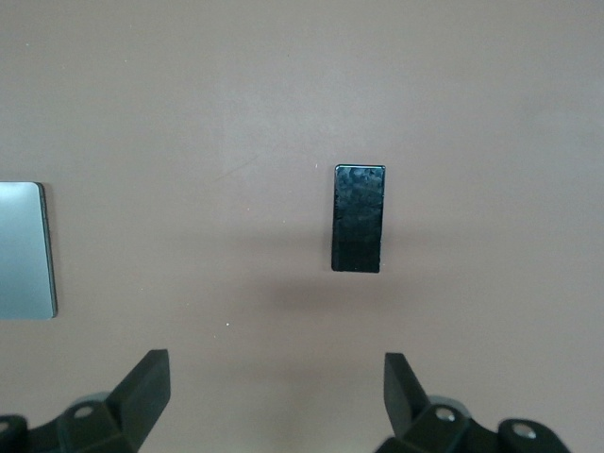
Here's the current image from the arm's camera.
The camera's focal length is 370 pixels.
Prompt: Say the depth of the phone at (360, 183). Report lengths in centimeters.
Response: 52.2 centimeters.

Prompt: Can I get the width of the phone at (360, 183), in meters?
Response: 0.071 meters.

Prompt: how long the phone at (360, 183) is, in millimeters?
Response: 154 millimeters.

